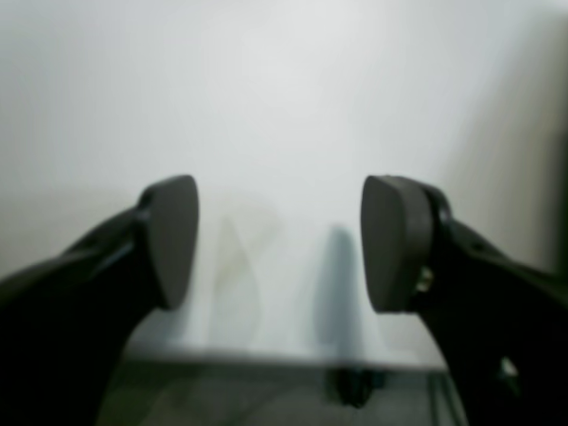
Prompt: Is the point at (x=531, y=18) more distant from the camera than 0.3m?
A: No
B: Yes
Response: A

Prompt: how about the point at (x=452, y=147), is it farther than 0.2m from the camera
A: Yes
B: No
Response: B

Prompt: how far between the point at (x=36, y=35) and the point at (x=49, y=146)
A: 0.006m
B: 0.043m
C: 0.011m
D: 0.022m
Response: B

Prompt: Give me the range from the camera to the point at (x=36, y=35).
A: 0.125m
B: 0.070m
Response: A

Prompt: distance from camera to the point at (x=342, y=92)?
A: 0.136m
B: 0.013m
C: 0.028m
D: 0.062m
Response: A

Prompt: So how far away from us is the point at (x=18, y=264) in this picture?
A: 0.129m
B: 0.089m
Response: A

